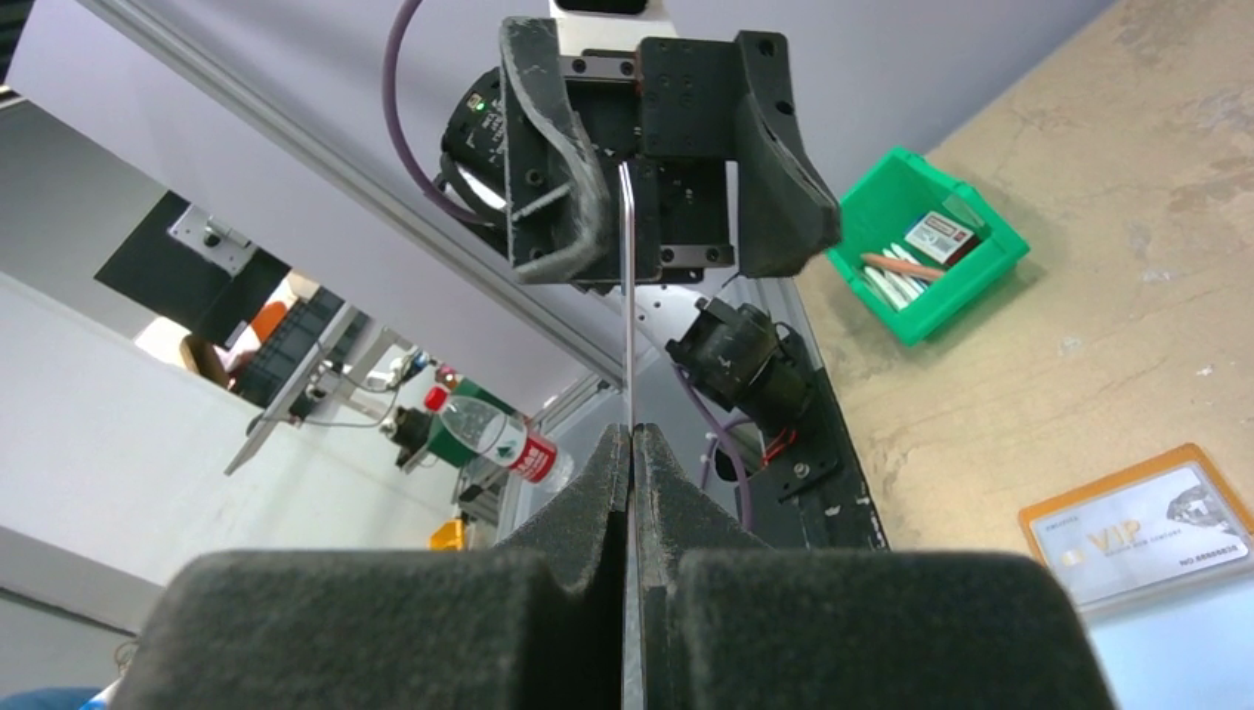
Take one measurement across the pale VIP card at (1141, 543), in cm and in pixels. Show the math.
Physical size ≈ 5.5 cm
Endpoints: (1121, 488), (1155, 582)
Apparent size = sqrt((1155 - 1121)^2 + (582 - 488)^2) = 100 px
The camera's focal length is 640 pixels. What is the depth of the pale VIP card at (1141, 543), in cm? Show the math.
Distance = focal length * physical size / apparent size = 640 * 5.5 / 100 = 35.2 cm
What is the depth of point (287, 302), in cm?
315.6
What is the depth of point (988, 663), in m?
0.030
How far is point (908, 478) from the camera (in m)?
0.501
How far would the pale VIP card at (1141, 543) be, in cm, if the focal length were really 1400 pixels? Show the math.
Distance = focal length * physical size / apparent size = 1400 * 5.5 / 100 = 77.0 cm
